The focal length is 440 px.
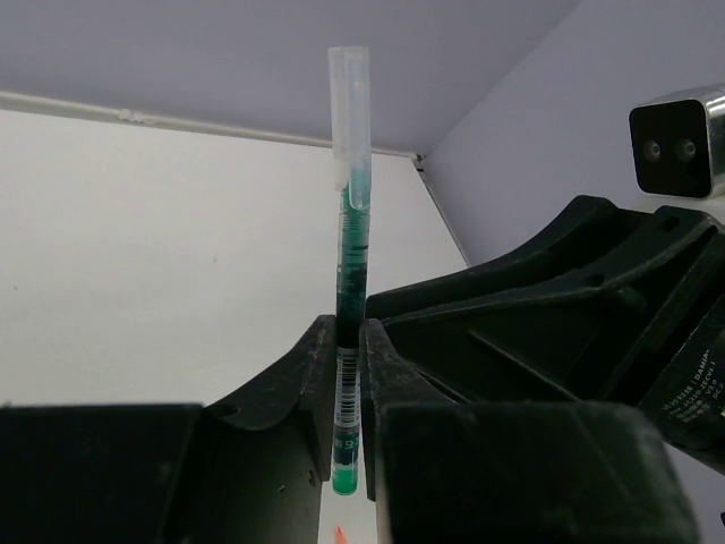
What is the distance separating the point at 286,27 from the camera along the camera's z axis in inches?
20.69

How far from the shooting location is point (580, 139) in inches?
27.36

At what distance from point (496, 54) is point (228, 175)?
480 mm

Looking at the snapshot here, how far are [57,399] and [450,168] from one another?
74.3cm

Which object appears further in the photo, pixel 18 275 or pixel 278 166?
pixel 278 166

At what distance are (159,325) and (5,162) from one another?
0.214 meters

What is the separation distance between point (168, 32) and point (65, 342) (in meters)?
0.338

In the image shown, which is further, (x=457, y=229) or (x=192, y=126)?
(x=457, y=229)

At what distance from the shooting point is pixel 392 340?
161 millimetres

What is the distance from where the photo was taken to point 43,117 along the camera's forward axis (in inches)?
18.42

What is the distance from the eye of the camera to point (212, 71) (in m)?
0.542

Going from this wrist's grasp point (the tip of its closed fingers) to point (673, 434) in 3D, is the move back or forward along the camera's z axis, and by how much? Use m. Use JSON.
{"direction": "forward", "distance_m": 0.034}

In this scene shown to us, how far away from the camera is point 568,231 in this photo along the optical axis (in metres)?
0.189

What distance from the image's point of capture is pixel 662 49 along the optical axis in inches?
23.90

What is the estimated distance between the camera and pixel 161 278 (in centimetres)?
45.5

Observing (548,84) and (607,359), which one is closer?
(607,359)

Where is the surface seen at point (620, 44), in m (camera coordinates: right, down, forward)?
(0.374, -0.343, 0.644)

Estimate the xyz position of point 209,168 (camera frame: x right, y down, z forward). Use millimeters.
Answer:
(-200, -140, 563)

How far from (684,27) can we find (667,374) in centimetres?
64.6

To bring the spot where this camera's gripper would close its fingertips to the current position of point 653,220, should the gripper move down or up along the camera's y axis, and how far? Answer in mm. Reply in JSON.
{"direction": "up", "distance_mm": 38}

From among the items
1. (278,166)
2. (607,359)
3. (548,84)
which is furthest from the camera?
(548,84)

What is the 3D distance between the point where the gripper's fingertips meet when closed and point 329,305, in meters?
0.418

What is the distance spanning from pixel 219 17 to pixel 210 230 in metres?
0.234

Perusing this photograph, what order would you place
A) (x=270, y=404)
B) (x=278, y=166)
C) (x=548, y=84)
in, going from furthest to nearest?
(x=548, y=84), (x=278, y=166), (x=270, y=404)

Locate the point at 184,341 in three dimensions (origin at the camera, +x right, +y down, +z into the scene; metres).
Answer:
(-0.179, 0.062, 0.435)

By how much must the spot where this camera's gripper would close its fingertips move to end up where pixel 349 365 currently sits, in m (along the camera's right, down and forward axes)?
(0.000, 0.014, 0.003)

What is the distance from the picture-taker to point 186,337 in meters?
0.439
